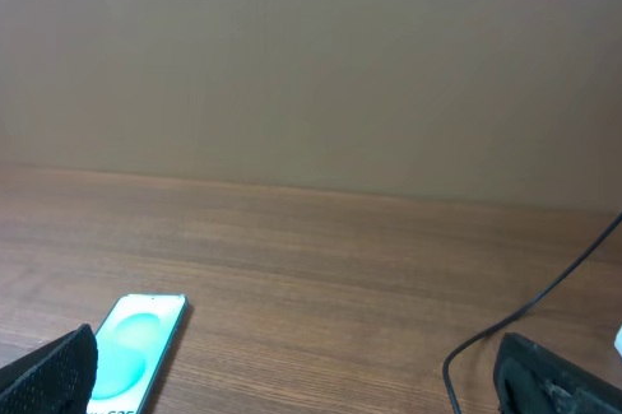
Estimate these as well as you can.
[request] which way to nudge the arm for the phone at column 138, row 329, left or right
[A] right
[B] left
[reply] [B] left
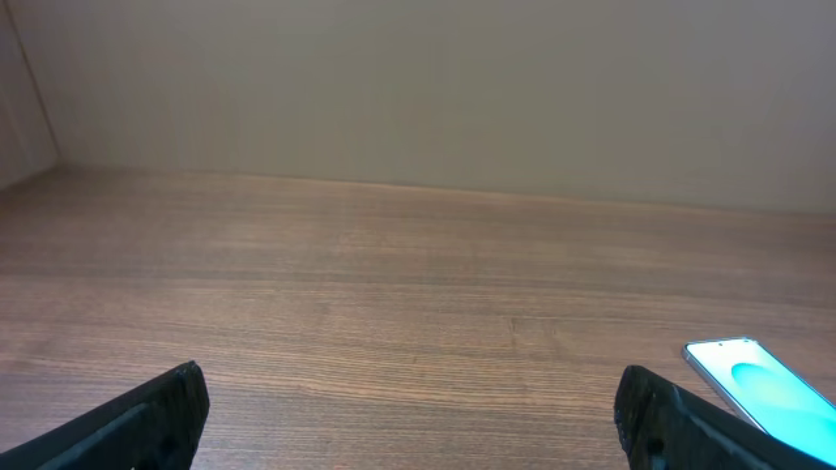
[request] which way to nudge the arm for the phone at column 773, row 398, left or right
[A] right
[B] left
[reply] [A] right
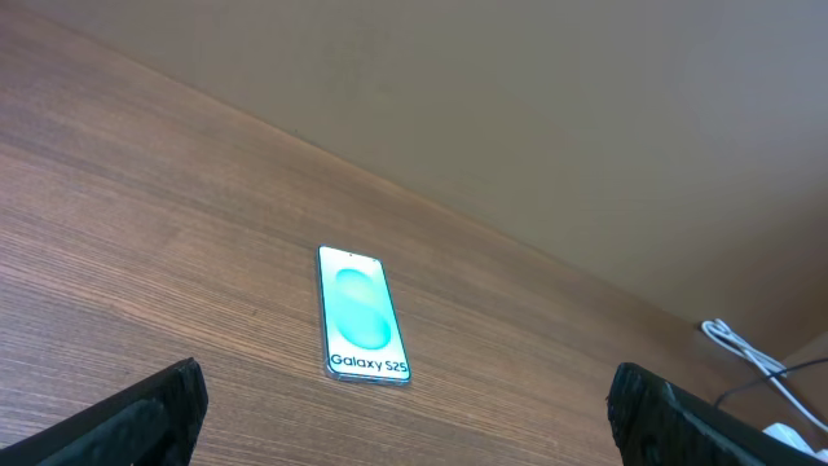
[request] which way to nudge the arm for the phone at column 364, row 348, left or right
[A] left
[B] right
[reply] [A] left
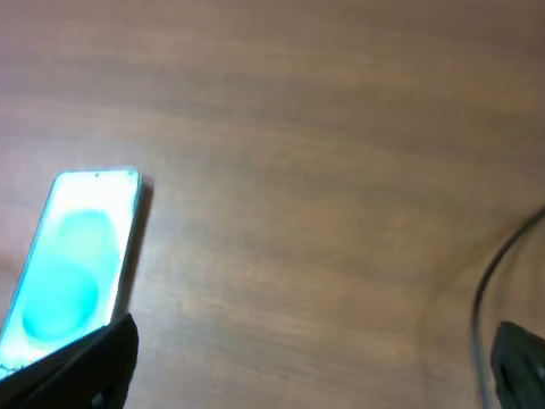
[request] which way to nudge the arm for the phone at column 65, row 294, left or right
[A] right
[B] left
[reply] [B] left
